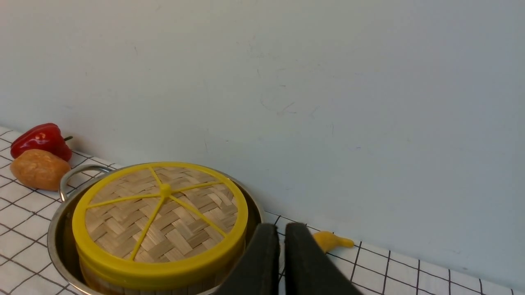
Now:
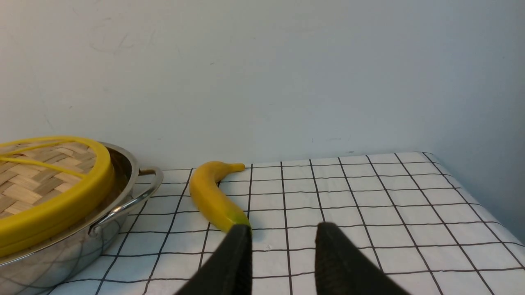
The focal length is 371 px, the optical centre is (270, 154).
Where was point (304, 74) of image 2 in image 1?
[447, 189]
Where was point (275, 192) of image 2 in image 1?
[374, 290]
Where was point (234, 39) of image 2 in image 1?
[389, 137]
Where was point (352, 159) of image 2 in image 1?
[463, 280]
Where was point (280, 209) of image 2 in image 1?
out of view
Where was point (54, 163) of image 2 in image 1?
[206, 213]
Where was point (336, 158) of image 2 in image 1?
[446, 270]
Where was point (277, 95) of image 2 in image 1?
[410, 196]
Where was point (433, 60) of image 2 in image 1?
out of view
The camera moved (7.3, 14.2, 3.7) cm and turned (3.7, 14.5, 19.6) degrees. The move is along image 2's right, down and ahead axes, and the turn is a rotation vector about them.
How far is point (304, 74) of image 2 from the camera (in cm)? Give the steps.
In image 1: (447, 189)
Lens distortion: small
With the camera's turn undone = (447, 189) rotated by (-3.7, -14.5, -19.6) degrees = (349, 168)
Disparity in y = 168 - 74 = 94 px
Pixels from centre = 168 - 154 = 14 px
Depth = (focal length · move down - pixels from centre · move ahead) / disparity = (371 · 14.2 - 14 · 3.7) / 94 = (5268.2 - 51.8) / 94 = 5216.4 / 94 = 55.5 cm
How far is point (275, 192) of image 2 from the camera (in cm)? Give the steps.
In image 1: (374, 290)
Lens distortion: small
With the camera's turn undone = (374, 290) rotated by (-3.7, -14.5, -19.6) degrees = (322, 283)
Disparity in y = 283 - 192 = 91 px
Pixels from centre = 283 - 154 = 129 px
Depth = (focal length · move down - pixels from centre · move ahead) / disparity = (371 · 14.2 - 129 · 3.7) / 91 = (5268.2 - 477.3) / 91 = 4790.9 / 91 = 52.6 cm
